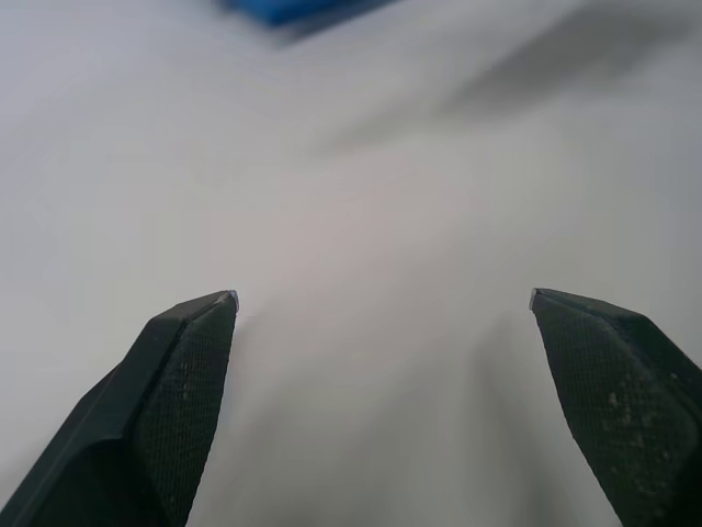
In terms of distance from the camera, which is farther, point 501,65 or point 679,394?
point 501,65

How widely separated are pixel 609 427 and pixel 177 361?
0.237 ft

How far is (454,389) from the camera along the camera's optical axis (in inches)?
4.59

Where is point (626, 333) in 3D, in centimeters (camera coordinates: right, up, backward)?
(4.6, -1.1, -7.1)

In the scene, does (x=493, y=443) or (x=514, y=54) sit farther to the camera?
(x=514, y=54)

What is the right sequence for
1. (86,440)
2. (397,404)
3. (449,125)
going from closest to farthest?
(86,440), (397,404), (449,125)

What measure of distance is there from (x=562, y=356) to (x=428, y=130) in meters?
0.136

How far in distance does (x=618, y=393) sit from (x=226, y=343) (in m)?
0.074

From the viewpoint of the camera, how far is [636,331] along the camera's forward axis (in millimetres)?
72

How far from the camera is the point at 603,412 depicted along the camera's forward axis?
74 millimetres

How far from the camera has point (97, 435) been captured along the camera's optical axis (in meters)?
0.057

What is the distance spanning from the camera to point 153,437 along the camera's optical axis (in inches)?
2.39

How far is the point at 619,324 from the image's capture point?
73mm

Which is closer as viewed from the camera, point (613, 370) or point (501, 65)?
point (613, 370)

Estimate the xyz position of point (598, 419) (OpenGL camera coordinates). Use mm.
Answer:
(43, -27, -75)

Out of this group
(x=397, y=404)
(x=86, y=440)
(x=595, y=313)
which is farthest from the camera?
(x=397, y=404)

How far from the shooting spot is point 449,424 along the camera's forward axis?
11.1 cm

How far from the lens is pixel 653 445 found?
62mm

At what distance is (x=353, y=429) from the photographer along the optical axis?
10.3 cm

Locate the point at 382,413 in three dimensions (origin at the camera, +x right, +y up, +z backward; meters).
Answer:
(0.008, -0.037, -0.108)

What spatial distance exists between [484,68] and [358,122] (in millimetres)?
85

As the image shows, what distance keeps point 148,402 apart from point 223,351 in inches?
1.23

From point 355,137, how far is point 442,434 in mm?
134
